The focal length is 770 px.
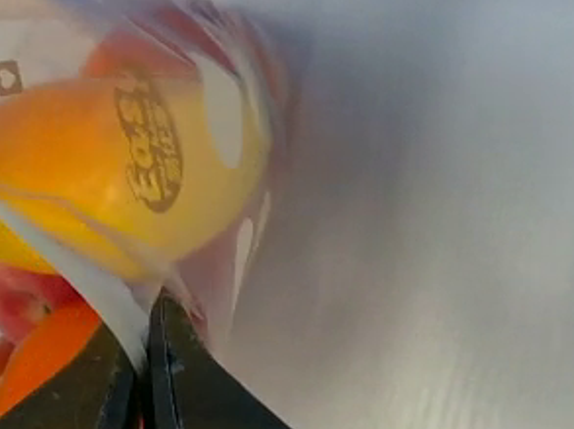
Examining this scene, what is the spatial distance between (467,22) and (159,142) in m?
0.151

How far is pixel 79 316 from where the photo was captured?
21.0 cm

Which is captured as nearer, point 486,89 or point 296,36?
point 486,89

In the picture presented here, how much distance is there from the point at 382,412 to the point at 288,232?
7.8 centimetres

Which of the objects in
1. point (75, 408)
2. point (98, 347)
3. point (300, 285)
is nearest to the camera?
point (75, 408)

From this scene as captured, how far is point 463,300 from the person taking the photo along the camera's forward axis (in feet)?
0.959

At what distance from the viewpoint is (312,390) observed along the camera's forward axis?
0.310m

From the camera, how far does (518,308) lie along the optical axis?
285 mm

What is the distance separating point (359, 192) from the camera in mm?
309

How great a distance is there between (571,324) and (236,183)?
13.6cm

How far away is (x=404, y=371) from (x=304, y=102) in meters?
0.113

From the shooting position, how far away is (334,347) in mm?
308

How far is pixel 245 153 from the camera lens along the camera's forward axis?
0.727 feet

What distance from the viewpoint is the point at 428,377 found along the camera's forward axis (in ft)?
0.967

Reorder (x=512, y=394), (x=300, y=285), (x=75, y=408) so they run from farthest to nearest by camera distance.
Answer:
1. (x=300, y=285)
2. (x=512, y=394)
3. (x=75, y=408)

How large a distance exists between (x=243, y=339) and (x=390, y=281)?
0.066m

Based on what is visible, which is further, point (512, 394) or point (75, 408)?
point (512, 394)

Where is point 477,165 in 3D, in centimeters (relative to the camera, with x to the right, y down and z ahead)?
(6.8, -1.8, 29.4)

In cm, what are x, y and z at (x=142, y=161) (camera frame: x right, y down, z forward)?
(-3.7, -1.3, 19.1)

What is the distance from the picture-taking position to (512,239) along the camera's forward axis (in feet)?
0.944

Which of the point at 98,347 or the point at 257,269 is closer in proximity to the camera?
the point at 98,347

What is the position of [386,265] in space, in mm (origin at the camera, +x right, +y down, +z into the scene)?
(37, 19, 303)

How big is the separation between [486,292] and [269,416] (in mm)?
212
